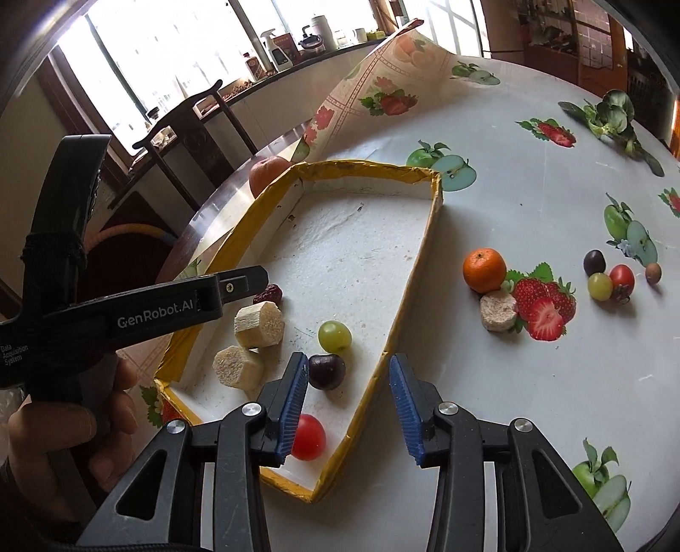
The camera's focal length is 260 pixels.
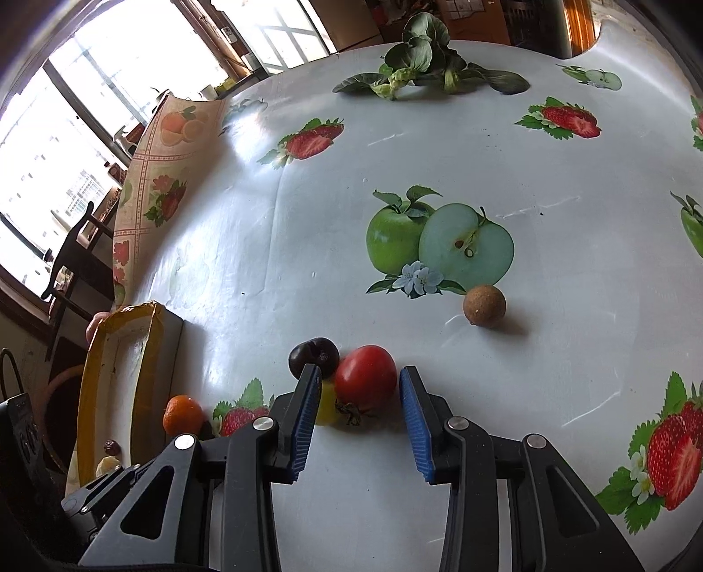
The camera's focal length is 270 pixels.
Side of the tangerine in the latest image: left.
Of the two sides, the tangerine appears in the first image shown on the right.
